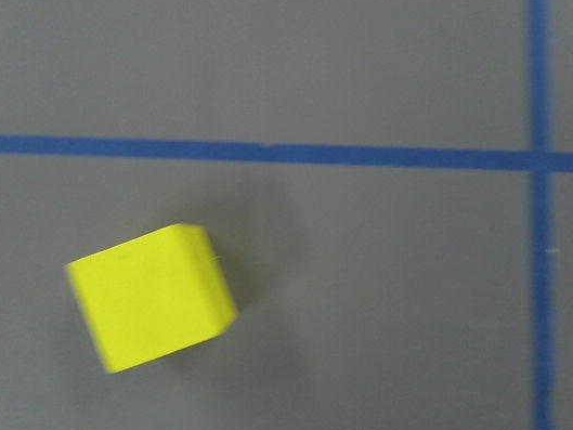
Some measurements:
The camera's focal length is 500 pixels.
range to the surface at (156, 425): 0.255 m
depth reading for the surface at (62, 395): 0.256 m
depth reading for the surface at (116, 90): 0.259 m
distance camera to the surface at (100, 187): 0.258 m
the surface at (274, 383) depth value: 0.254 m
